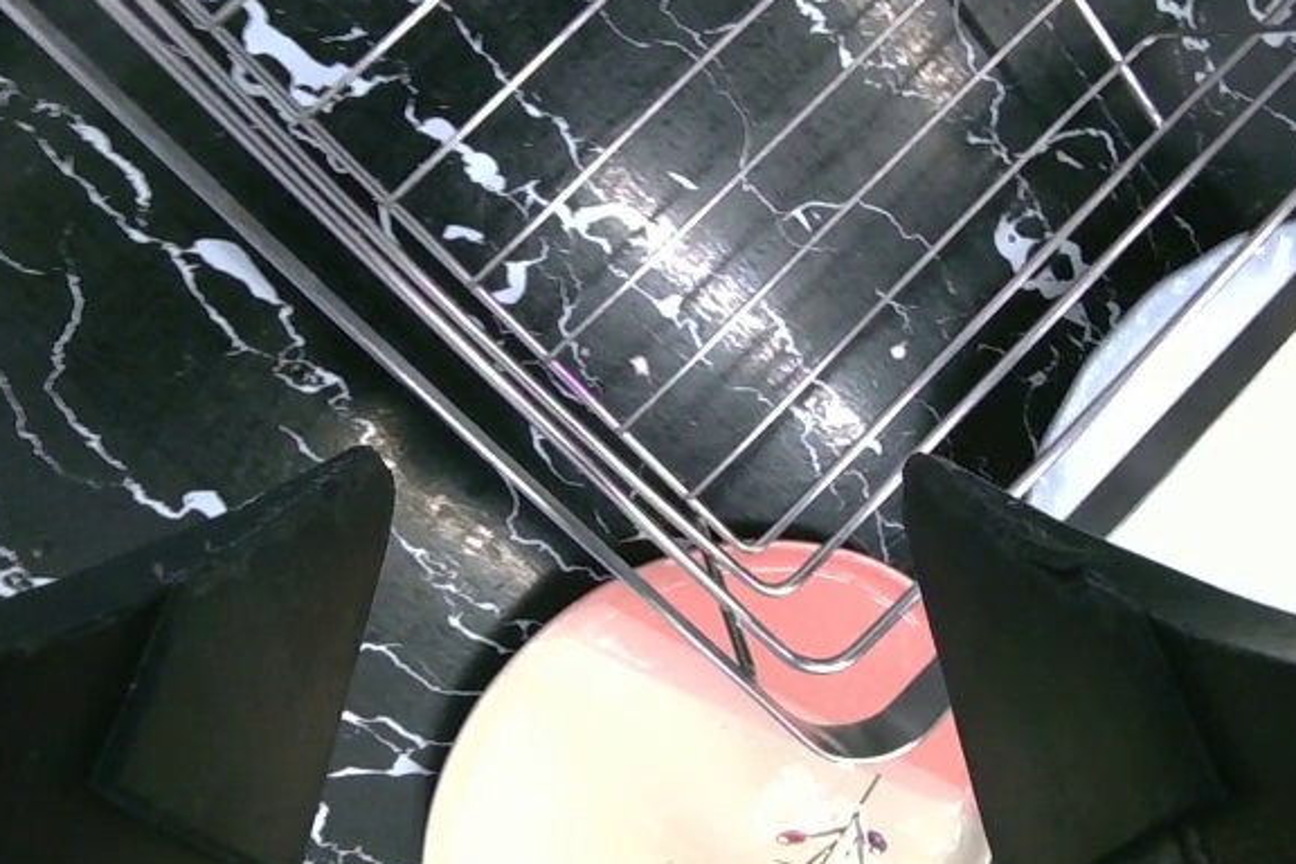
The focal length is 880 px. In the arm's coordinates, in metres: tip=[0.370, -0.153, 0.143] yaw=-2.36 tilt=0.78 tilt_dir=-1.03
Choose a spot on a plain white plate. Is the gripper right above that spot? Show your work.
Plain white plate: pixel (1267, 514)
Spot straight below the gripper: (558, 375)
Gap right in the picture ≈ 0.263 m
Gap up in the picture ≈ -0.054 m
Picture right, in the arm's axes = (cos(yaw), sin(yaw)) = (cos(-2.36), sin(-2.36)) = (-0.710, -0.704)
Picture up, in the arm's axes = (-sin(yaw), cos(yaw)) = (0.704, -0.710)
Move = gap right × picture right + gap up × picture up = 0.263 × (-0.710, -0.704) + (-0.054) × (0.704, -0.710) = (-0.225, -0.147) m
New position = tip + move = (0.370, -0.153) + (-0.225, -0.147) = (0.145, -0.300) m
Length of the move = √((-0.225)² + (-0.147)²) = 0.269 m
Lined up (within 0.02 m)? 0.269 ≥ 0.02, so no
